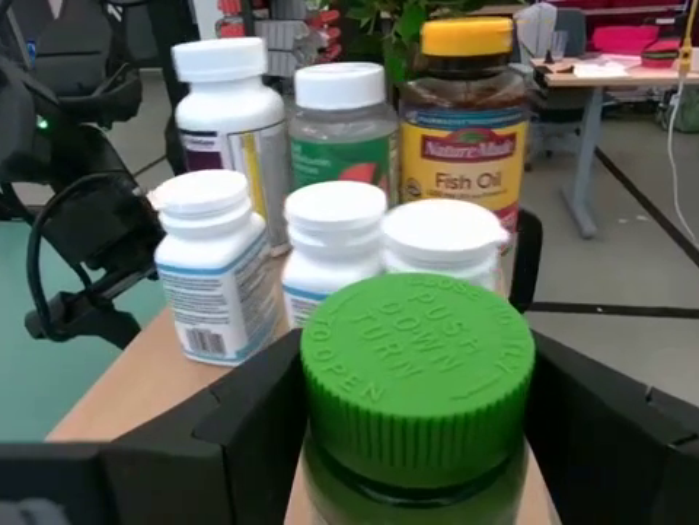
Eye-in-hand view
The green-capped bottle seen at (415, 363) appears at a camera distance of 8.1 centimeters.
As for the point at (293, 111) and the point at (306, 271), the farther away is the point at (293, 111).
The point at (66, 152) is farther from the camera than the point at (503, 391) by 26.1 centimeters.
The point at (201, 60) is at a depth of 25.9 centimeters.
